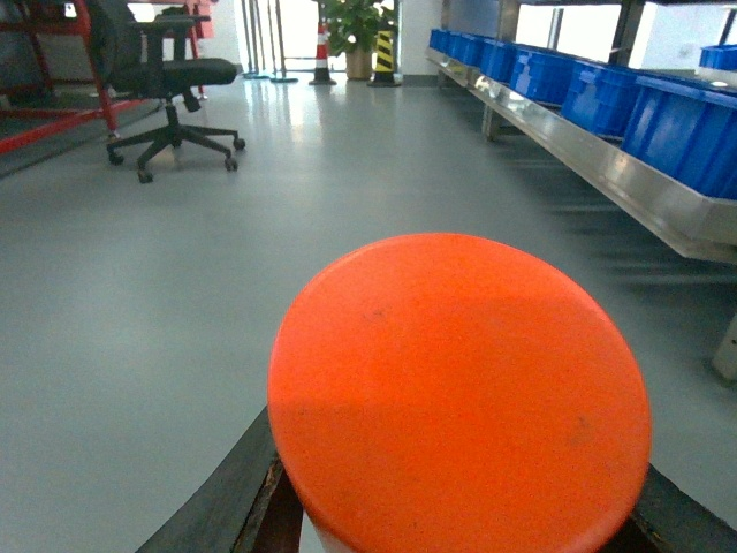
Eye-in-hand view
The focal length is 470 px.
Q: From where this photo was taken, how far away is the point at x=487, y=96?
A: Maybe 2100 mm.
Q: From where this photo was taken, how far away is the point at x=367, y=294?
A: Maybe 64 mm.
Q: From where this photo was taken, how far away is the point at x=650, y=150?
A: Maybe 982 mm.
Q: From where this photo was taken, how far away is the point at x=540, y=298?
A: Maybe 63 mm.
